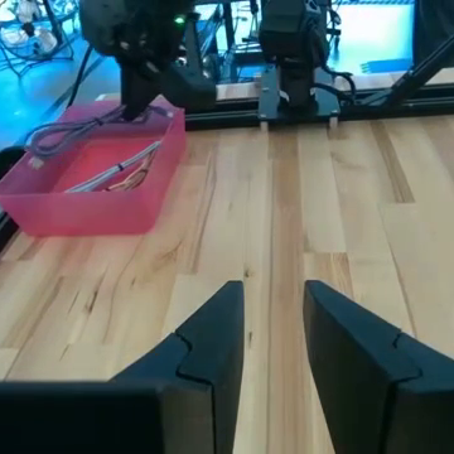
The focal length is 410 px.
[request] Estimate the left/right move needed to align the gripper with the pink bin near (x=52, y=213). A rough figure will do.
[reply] Left 0.23 metres.
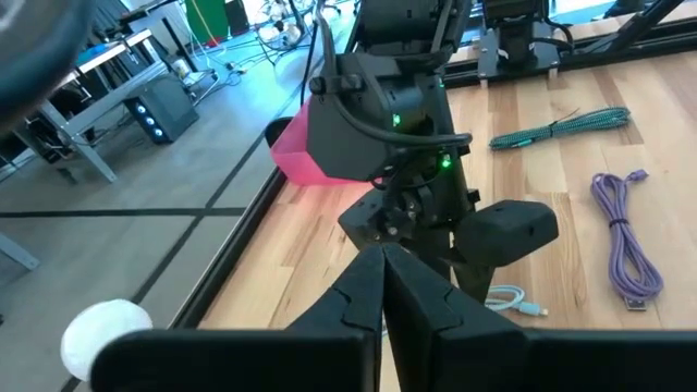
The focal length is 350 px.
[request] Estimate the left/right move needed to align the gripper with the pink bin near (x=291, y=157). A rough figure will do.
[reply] Left 0.10 metres.
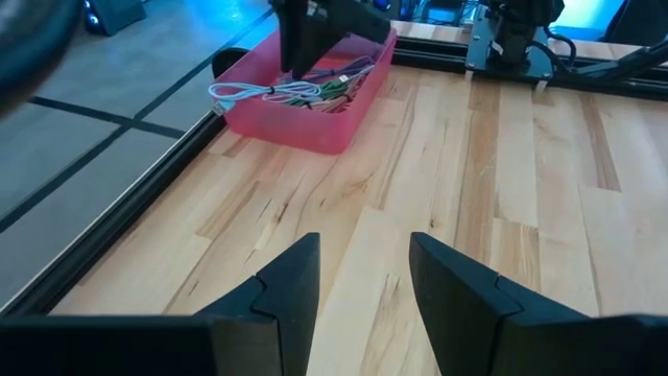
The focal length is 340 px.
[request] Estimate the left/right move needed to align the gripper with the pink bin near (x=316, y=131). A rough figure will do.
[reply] Left 0.03 metres.
